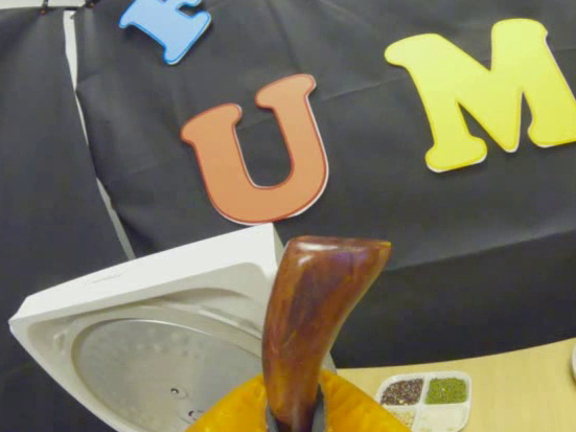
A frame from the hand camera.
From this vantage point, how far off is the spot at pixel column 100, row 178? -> 0.745 meters from the camera.
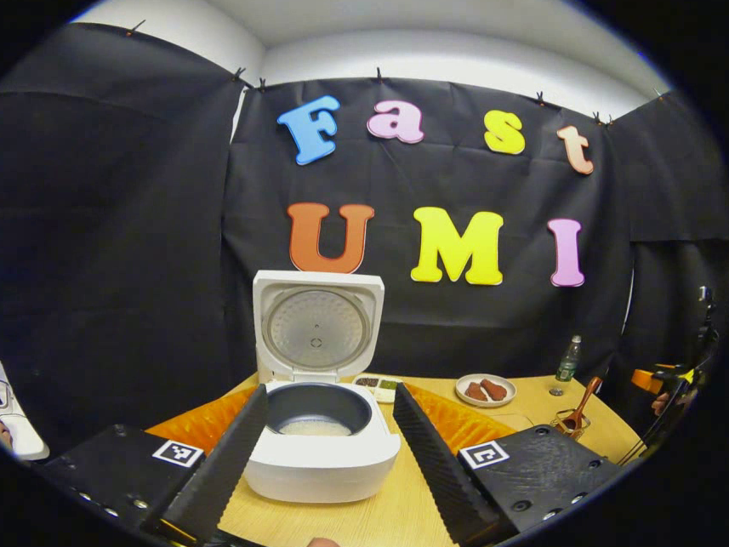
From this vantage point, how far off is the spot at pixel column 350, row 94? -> 0.898 meters from the camera.
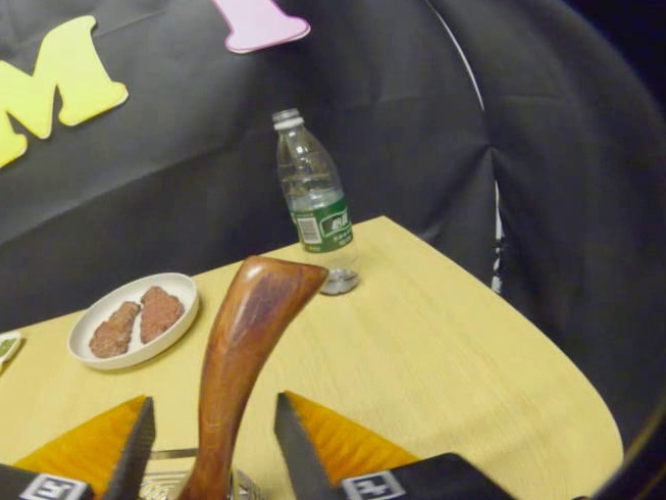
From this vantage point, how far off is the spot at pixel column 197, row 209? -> 0.567 meters from the camera.
